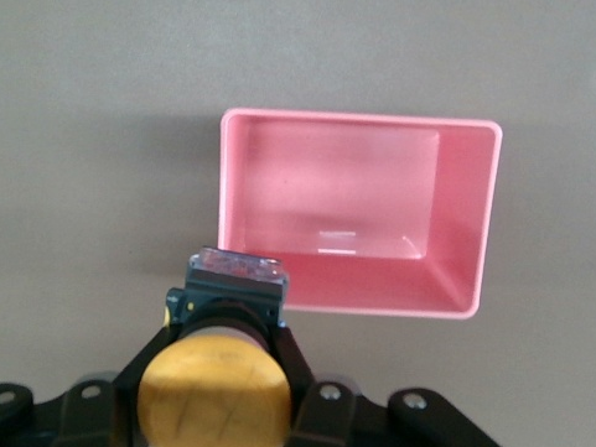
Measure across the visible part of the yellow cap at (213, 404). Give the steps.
Actual size ≈ 3.8 cm
Edge pixels: (138, 404), (290, 404)
Apparent size = 290 - 138 = 152 px
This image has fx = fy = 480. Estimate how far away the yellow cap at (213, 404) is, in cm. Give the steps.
Distance from the camera = focal length × actual size / apparent size = 480 × 3.8 / 152 = 12.0 cm
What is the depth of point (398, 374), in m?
0.349
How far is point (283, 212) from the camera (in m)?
0.326
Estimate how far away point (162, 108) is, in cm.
31.8
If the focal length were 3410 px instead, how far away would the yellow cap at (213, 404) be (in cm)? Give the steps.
Distance from the camera = focal length × actual size / apparent size = 3410 × 3.8 / 152 = 85.2 cm
